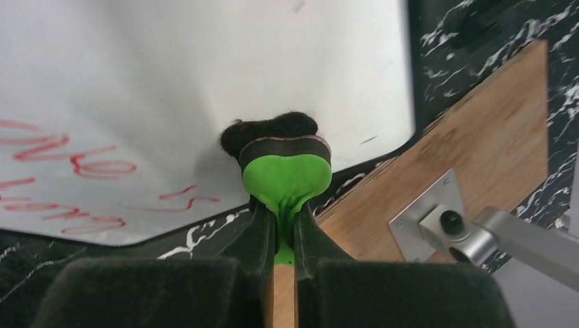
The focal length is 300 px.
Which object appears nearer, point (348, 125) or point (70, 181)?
point (70, 181)

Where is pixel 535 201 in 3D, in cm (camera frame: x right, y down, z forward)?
(40.7, 5.7, 48.5)

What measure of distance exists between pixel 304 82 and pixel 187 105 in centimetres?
9.4

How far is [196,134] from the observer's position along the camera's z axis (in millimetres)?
219

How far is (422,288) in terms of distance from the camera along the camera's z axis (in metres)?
0.03

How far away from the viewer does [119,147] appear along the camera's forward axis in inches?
7.88

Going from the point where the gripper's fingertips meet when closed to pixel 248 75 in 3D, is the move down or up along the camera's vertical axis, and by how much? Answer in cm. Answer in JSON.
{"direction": "up", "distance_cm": 8.6}

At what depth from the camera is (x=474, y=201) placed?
382 millimetres

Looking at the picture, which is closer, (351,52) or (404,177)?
(351,52)

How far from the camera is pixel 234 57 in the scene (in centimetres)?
21.2

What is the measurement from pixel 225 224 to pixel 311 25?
0.577ft

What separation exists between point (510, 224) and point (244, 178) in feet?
0.98

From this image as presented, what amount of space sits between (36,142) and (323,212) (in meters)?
0.23

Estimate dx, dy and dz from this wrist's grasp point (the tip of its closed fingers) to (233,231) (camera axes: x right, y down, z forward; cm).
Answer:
(-4.2, 3.9, 11.1)

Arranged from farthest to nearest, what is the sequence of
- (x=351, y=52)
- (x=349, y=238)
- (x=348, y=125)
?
(x=349, y=238) > (x=348, y=125) > (x=351, y=52)

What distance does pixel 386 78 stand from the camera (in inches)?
10.78

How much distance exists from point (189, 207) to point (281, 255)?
0.13 metres

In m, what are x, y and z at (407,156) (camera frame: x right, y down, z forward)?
(0.121, -0.011, 0.306)

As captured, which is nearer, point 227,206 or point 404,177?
point 227,206

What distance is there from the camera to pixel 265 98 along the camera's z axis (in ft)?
0.76

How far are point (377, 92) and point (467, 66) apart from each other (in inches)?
4.73

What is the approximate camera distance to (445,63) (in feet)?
0.98

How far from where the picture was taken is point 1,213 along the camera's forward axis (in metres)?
0.18

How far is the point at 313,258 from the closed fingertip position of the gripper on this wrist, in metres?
0.07

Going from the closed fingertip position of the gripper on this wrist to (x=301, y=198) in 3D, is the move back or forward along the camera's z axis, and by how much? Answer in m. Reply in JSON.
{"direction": "back", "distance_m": 0.029}

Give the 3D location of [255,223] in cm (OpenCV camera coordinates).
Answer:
(-1.3, 2.1, 10.7)

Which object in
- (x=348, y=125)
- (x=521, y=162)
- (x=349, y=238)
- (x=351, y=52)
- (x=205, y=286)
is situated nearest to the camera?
(x=205, y=286)
